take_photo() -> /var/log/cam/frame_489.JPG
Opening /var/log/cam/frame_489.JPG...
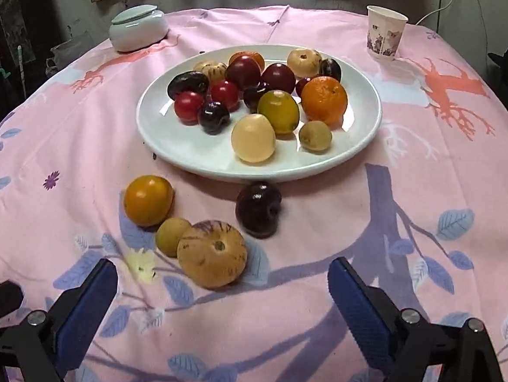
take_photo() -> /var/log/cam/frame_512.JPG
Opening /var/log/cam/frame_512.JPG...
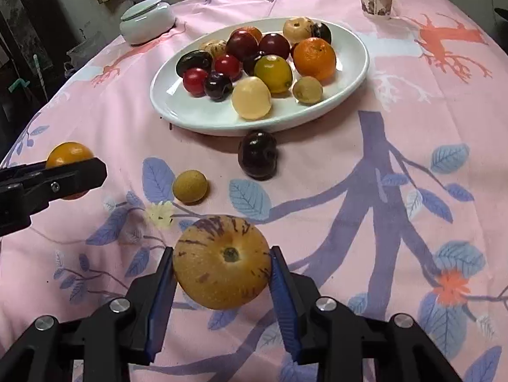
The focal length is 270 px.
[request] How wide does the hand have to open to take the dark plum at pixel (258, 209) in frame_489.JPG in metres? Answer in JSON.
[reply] {"answer_m": 0.032}
